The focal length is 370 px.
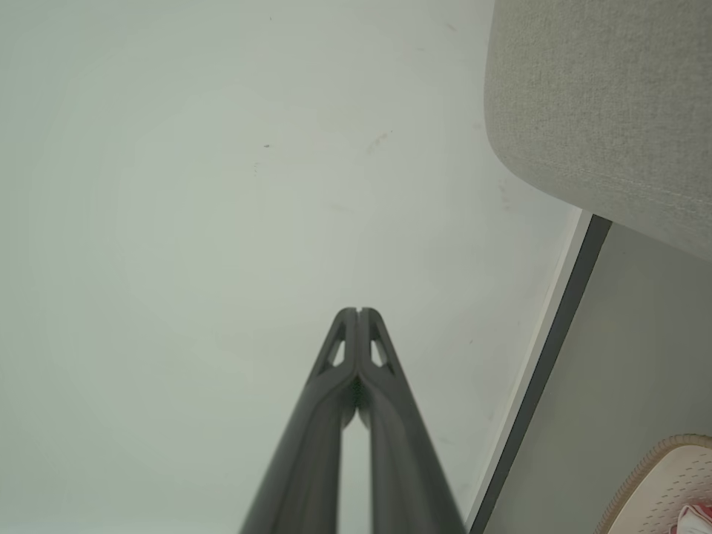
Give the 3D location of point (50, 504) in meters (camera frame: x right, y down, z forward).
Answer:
(-0.772, 0.596, 0.827)

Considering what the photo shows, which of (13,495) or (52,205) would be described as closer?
(52,205)

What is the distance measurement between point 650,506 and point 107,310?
0.860m

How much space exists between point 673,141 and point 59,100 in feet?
2.305

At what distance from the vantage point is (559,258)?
2.131ft

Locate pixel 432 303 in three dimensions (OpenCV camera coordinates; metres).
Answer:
(0.144, 0.069, 0.673)

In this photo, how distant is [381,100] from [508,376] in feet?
1.951

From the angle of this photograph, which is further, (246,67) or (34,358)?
(34,358)

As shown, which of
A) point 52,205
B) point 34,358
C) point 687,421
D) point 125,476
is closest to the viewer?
point 687,421

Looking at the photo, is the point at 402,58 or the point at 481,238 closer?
the point at 402,58

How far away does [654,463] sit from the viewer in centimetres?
34.1

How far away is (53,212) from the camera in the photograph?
57.8cm

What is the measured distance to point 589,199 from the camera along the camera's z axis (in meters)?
0.278

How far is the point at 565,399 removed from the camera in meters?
0.705

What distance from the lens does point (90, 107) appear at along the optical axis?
1.734ft

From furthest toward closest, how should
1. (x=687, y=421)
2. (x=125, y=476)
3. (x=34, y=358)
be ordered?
(x=125, y=476) → (x=34, y=358) → (x=687, y=421)

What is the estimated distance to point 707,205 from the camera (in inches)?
6.55

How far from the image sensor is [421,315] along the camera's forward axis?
26.78 inches

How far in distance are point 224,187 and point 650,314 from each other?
700 mm

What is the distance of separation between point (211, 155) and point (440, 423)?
70.4cm

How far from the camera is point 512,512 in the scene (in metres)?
0.825

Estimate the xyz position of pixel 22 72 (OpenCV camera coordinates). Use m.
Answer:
(-0.468, -0.275, 0.504)

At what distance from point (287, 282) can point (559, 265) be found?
19.74 inches
